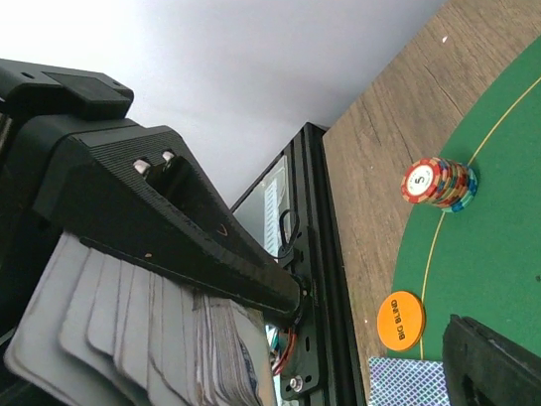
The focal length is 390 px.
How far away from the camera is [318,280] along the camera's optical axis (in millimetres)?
442

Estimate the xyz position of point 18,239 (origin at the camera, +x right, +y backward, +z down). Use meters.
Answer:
(-0.063, -0.096, 0.009)

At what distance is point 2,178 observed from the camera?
0.297 feet

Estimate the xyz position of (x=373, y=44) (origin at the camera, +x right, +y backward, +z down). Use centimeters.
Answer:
(14.6, -53.9, -22.4)

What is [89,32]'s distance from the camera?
530mm

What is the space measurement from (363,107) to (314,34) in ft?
0.425

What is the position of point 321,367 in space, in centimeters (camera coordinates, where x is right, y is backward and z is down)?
(5.0, -38.0, 16.2)

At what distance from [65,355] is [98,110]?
70 millimetres

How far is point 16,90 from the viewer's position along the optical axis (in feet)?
0.290

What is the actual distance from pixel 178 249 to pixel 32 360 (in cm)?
4.2

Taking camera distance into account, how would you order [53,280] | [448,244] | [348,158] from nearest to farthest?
[53,280]
[448,244]
[348,158]

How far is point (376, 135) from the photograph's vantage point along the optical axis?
453 mm

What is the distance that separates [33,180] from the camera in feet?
0.295

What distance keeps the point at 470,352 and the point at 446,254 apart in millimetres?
248

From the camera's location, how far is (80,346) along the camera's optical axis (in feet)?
0.253

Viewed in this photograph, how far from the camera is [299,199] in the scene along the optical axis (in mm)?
554

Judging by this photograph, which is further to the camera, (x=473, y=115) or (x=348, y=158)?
(x=348, y=158)

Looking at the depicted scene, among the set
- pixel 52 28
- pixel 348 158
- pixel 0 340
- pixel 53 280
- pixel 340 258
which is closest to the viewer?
pixel 53 280

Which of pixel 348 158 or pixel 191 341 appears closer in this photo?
pixel 191 341

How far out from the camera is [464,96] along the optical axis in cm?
35.4

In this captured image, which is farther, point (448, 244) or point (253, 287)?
point (448, 244)

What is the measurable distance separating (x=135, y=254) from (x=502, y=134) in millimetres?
305

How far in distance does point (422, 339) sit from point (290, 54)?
0.418 m
